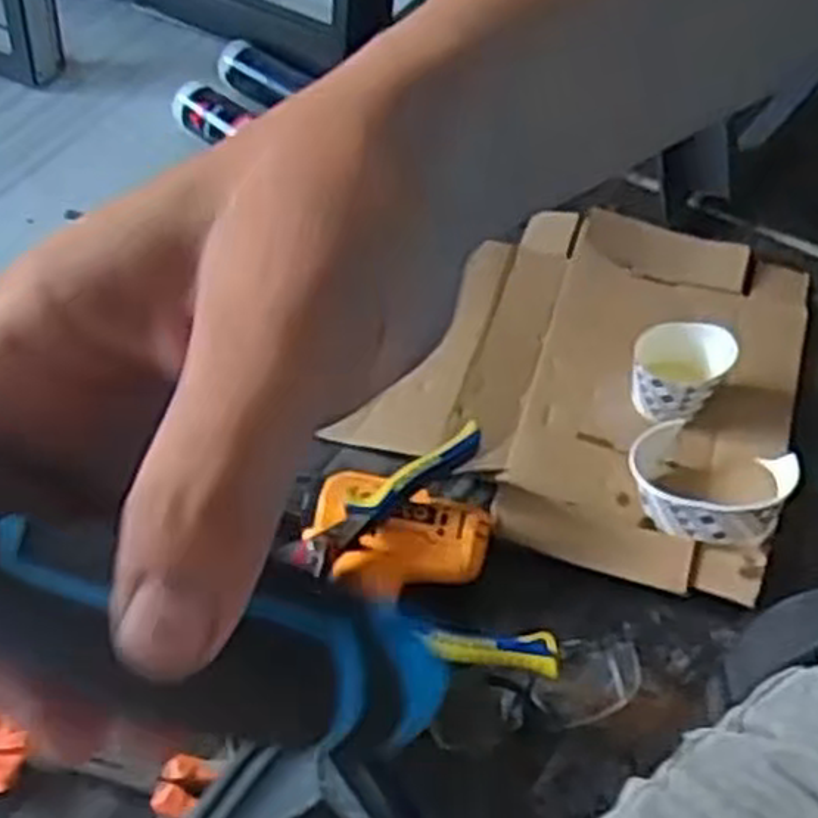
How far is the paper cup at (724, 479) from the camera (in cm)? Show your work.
Endpoints: (628, 452), (792, 496)
Real size ≈ 11.8 cm
Size in pixels = √((792 - 628)² + (496 - 452)²) = 170 px
Focal length ≈ 1050 px
Distance from the camera = focal length · real size / size in pixels = 1050 · 11.8 / 170 = 72.9 cm
